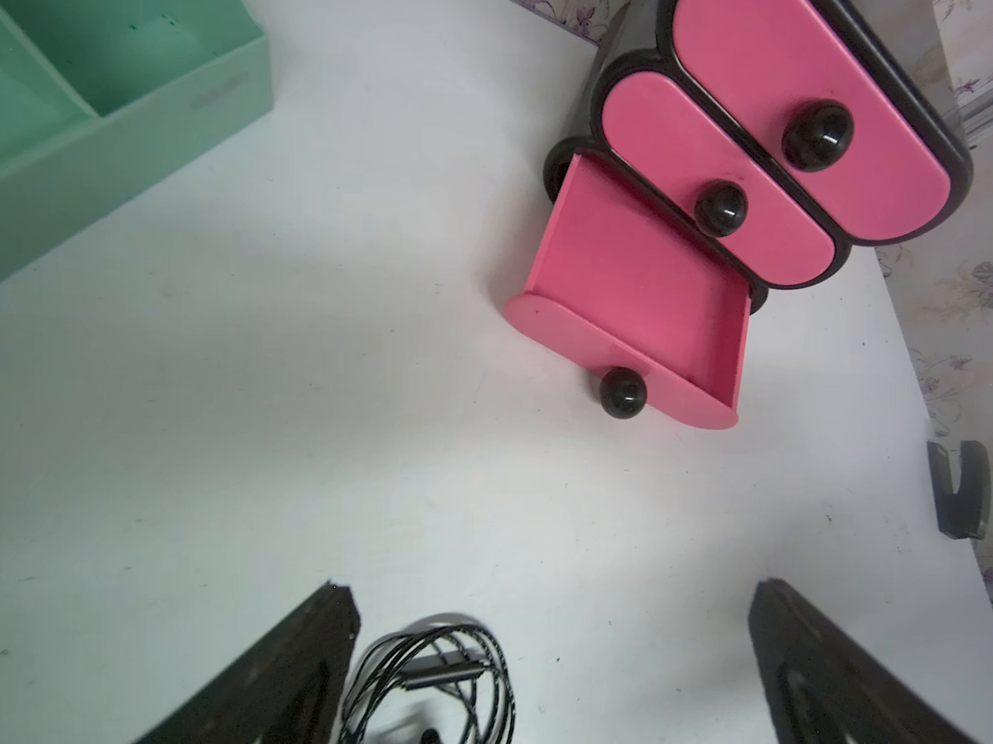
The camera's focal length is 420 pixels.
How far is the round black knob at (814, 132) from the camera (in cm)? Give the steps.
Actual span ≈ 2.8 cm
Opposite edges: (797, 115), (840, 158)
Apparent span = √((840 - 797)² + (158 - 115)²) = 61 px
Depth = focal length · actual span / apparent span = 420 · 2.8 / 61 = 19.3 cm
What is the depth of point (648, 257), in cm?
33.3
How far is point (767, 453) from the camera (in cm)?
36.3
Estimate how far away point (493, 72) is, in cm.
32.7
